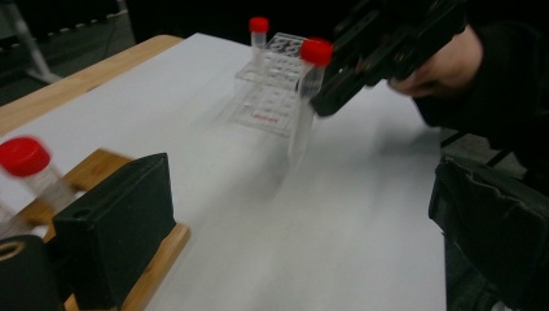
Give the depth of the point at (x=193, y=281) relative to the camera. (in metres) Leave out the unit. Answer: 0.23
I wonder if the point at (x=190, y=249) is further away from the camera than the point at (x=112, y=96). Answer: Nope
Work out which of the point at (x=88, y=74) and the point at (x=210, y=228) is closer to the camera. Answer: point at (x=210, y=228)
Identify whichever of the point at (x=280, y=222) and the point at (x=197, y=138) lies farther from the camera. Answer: point at (x=197, y=138)
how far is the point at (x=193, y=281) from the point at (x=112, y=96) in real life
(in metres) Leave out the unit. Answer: 0.32
